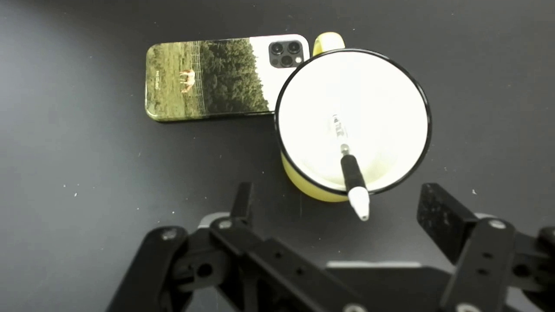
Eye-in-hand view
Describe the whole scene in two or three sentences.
A yellow mug with a white inside and a dark rim sits on a dark surface, with a pen leaning in it. Next to the mug lies a phone with a picture of a grassy field and trees on its back. The black fingers of a gripper are visible along the bottom of the view.

I'd like the distance from the camera to the surface at (x=443, y=28). Report lengths in cm.
30.8 cm

I want to know how far the surface at (x=419, y=180) is from the camera. Report lengths in cm.
27.1 cm

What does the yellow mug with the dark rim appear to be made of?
Enamel-coated metal

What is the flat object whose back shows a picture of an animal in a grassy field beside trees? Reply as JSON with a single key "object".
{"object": "phone"}

